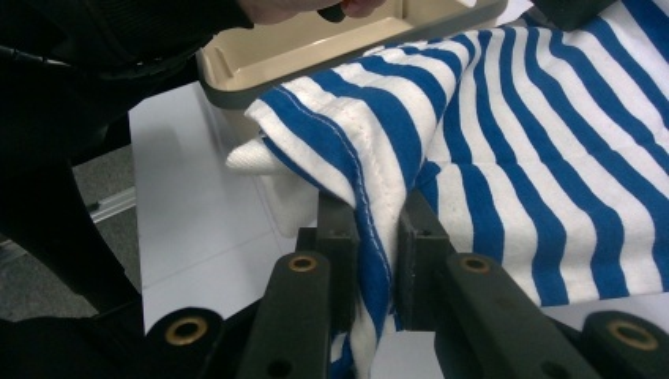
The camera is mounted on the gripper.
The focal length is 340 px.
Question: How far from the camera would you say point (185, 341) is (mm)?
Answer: Its depth is about 53 mm.

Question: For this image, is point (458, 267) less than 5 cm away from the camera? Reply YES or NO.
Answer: NO

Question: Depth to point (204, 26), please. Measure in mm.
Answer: 185 mm, roughly.

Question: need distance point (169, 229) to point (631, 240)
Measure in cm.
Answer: Close to 29.5 cm.

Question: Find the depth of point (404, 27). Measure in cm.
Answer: 42.3 cm from the camera.

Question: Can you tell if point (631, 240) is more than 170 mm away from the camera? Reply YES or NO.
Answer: NO

